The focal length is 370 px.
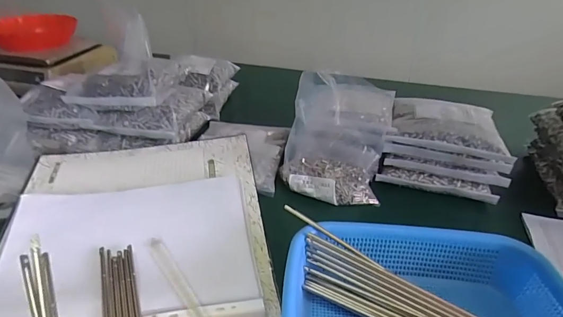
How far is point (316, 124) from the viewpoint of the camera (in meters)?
0.596

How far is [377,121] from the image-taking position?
2.006 ft

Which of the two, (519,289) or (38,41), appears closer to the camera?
(519,289)

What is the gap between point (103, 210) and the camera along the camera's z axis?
0.506m

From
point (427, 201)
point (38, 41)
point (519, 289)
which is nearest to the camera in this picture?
point (519, 289)

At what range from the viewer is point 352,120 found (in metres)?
0.604

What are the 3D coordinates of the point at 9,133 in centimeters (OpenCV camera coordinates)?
(-45.6, -4.1, 61.4)

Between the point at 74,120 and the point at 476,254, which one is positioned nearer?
the point at 476,254

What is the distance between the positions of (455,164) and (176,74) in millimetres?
548

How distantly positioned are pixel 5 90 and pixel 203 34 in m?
1.067

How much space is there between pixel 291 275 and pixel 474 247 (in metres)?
0.241

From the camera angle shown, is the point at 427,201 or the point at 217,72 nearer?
the point at 427,201

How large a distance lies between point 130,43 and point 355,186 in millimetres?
581

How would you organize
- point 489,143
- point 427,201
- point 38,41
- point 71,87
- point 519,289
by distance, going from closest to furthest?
point 519,289
point 489,143
point 427,201
point 71,87
point 38,41

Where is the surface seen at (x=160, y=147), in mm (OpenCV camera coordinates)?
(-210, -19, 635)

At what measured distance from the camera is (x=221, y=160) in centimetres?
61.2

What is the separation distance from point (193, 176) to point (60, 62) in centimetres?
52.6

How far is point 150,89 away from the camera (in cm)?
67.8

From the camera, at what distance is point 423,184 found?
1.985 ft

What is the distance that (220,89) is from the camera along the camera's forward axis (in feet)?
2.756

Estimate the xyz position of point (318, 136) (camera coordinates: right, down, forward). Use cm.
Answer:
(6.1, -3.6, 60.2)

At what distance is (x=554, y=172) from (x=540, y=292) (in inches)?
12.22

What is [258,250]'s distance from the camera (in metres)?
0.490
